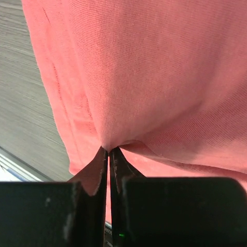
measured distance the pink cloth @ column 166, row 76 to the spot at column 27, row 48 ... 0.12 meters.
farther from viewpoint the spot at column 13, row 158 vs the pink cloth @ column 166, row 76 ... The spot at column 13, row 158.
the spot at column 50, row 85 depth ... 0.17 meters.
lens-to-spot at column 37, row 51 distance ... 0.15 meters.
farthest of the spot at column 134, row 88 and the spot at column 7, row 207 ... The spot at column 134, row 88.
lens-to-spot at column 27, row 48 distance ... 0.17 meters.
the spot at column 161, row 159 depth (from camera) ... 0.15 meters.
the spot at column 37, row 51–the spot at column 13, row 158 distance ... 0.32 meters.
